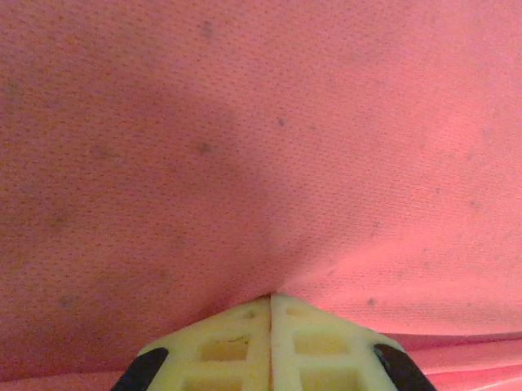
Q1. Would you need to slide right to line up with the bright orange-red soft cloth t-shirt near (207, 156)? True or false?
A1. false

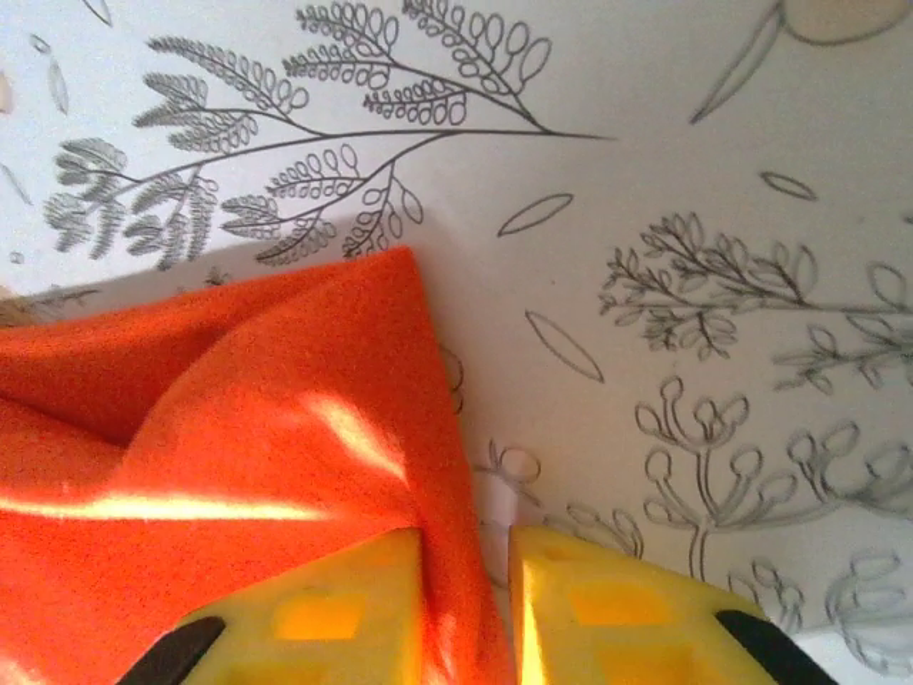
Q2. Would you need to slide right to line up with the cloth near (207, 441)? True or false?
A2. false

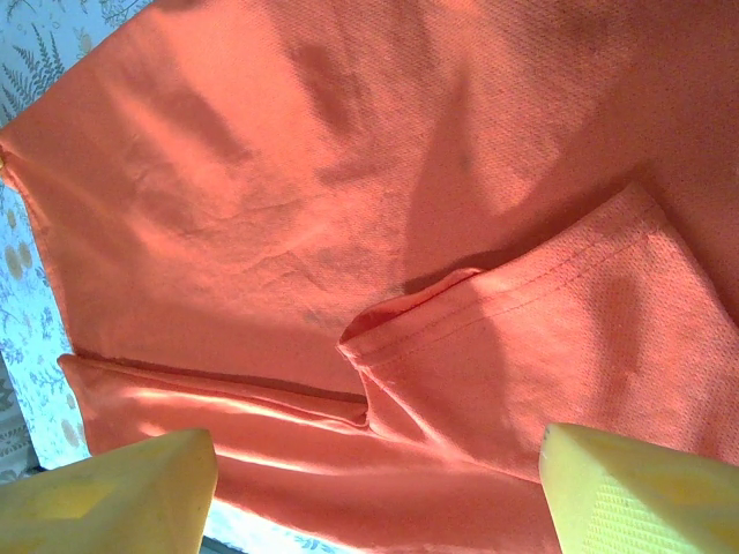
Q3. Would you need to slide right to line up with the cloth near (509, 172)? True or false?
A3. true

